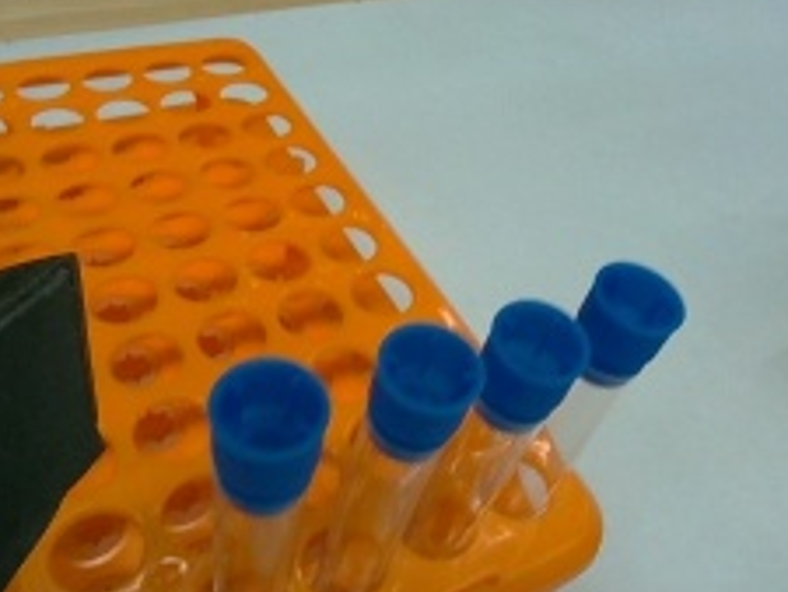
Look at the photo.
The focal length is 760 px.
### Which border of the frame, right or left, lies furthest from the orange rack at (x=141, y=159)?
right

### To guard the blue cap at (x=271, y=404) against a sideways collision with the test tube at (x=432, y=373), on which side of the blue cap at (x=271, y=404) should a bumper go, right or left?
right

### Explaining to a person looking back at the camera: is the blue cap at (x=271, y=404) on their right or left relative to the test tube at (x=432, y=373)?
right

